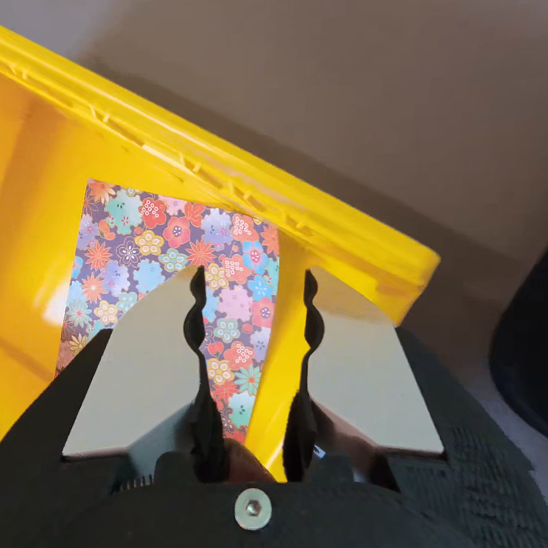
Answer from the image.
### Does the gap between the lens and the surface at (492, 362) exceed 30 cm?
No

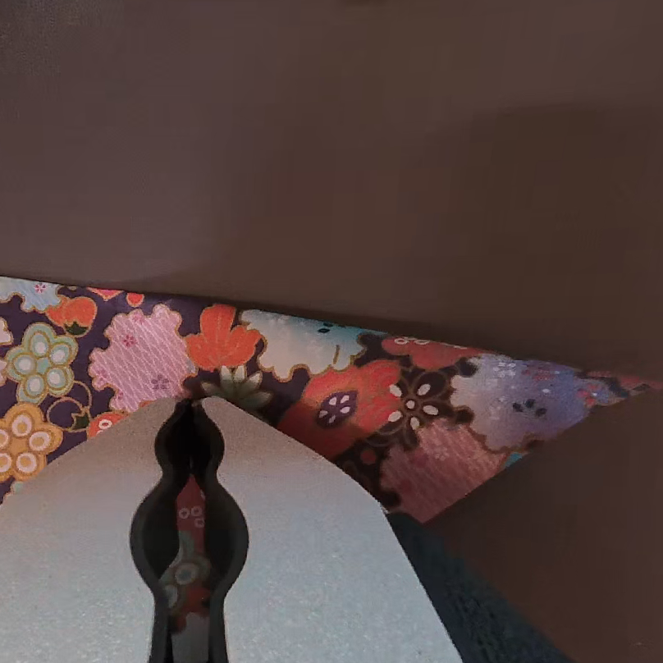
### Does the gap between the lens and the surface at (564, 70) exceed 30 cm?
No

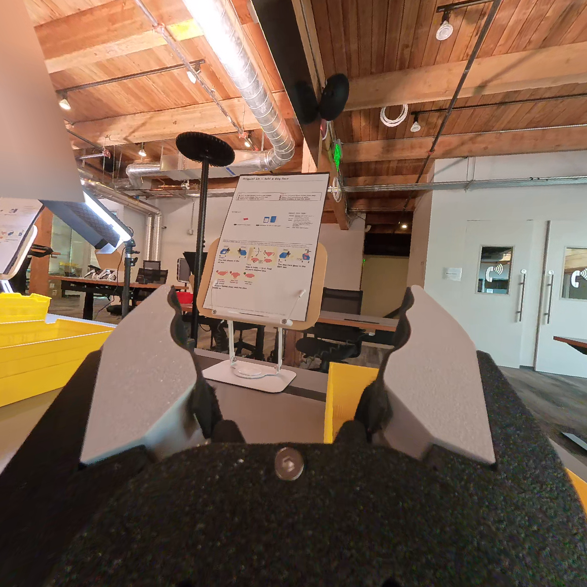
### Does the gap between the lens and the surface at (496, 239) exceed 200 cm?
Yes

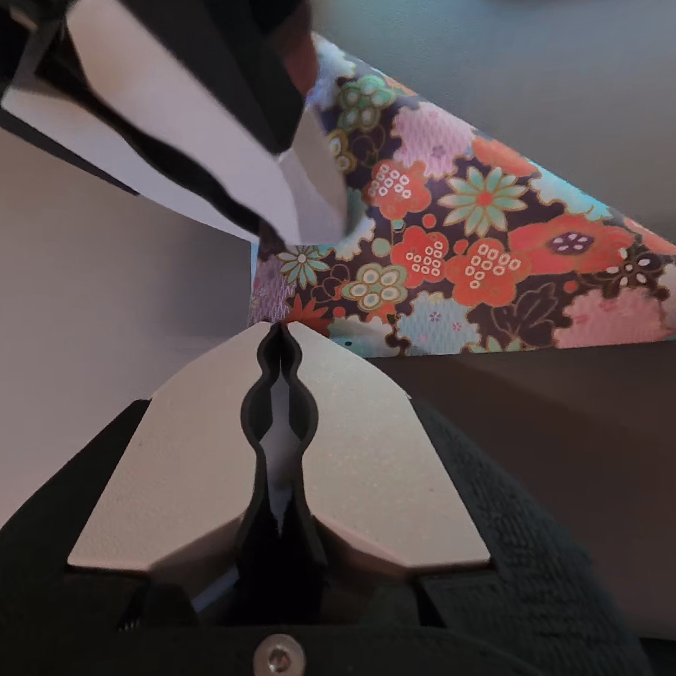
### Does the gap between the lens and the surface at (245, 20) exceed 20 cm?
No

